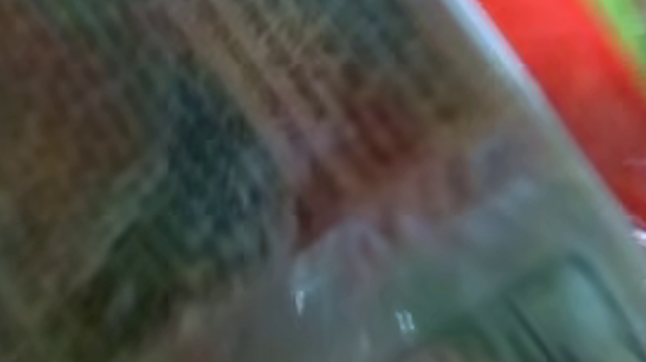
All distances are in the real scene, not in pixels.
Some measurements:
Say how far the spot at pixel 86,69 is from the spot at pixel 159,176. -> 0.6 inches
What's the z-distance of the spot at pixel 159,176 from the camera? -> 3.3 inches
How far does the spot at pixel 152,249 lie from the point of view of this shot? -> 3.3 inches
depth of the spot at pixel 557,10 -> 3.2 inches
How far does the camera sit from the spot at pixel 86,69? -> 3.3 inches
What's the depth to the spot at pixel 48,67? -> 3.3 inches
